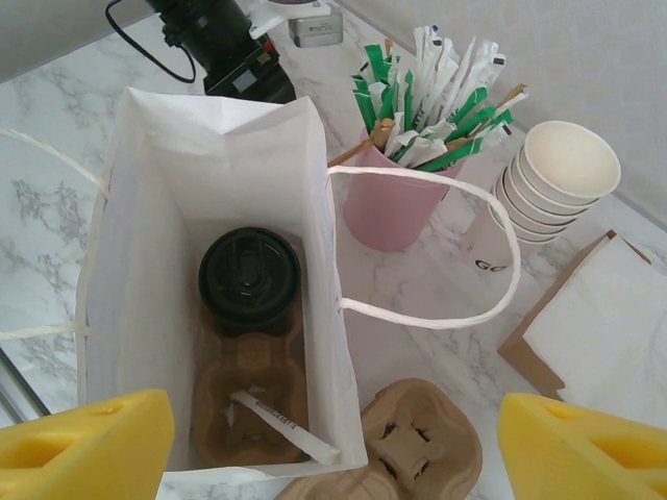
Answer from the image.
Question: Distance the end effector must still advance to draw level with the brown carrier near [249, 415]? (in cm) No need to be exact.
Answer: It's 23 centimetres.

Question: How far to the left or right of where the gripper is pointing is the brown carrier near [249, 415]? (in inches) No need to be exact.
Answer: From here, 3 inches left.

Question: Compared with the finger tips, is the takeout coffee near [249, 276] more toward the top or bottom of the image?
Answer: The takeout coffee near [249, 276] is closer to the top edge than the finger tips.

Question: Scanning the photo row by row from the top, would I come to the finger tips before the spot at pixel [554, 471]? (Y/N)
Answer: Y.

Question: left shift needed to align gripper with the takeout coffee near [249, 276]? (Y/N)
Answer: Y

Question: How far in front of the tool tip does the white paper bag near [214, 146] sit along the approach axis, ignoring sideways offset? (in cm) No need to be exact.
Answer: Estimated 21 centimetres.

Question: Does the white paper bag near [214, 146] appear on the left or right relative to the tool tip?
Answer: From what I can see, left.

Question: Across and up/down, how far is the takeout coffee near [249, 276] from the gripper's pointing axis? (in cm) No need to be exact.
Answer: It's 7 centimetres left and 10 centimetres down in the gripper's frame.

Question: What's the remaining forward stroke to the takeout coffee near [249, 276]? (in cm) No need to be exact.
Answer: I'd say 23 centimetres.

